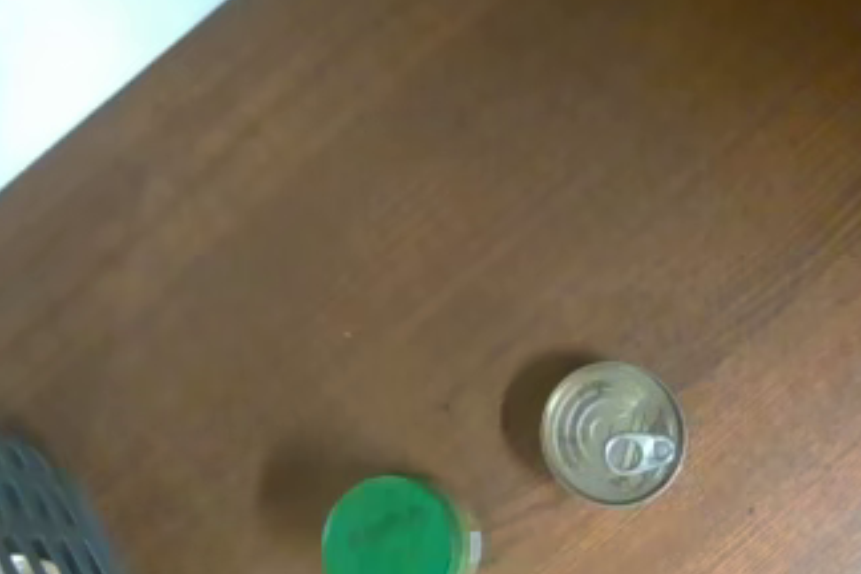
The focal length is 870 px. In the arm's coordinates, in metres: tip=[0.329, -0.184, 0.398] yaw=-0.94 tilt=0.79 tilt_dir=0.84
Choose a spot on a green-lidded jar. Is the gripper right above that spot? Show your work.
Green-lidded jar: pixel (394, 548)
Where the gripper would land: (592, 526)
Error right in the image ≈ -0.091 m
Error up in the image ≈ -0.011 m
Image right, in the arm's axes = (cos(yaw), sin(yaw)) = (cos(-0.94), sin(-0.94)) = (0.590, -0.808)
Image up, in the arm's axes = (-sin(yaw), cos(yaw)) = (0.808, 0.590)
Move = error right * image right + error up * image up = -0.091 * (0.590, -0.808) + (-0.011) * (0.808, 0.590) = (-0.063, 0.067) m
New position = tip + move = (0.329, -0.184) + (-0.063, 0.067) = (0.266, -0.117) m
Distance to move = sqrt((-0.063)^2 + 0.067^2) = 0.092 m
Lined up (within 0.02 m)? 0.092 >= 0.02, so no
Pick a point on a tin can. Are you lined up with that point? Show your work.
Tin can: pixel (612, 429)
Where the gripper would land: (592, 526)
Error right in the image ≈ 0.014 m
Error up in the image ≈ 0.049 m
Image right, in the arm's axes = (cos(yaw), sin(yaw)) = (cos(-0.94), sin(-0.94)) = (0.590, -0.808)
Image up, in the arm's axes = (-sin(yaw), cos(yaw)) = (0.808, 0.590)
Move = error right * image right + error up * image up = 0.014 * (0.590, -0.808) + 0.049 * (0.808, 0.590) = (0.048, 0.018) m
New position = tip + move = (0.329, -0.184) + (0.048, 0.018) = (0.377, -0.166) m
Distance to move = sqrt(0.048^2 + 0.018^2) = 0.051 m
Lined up (within 0.02 m)? 0.051 >= 0.02, so no
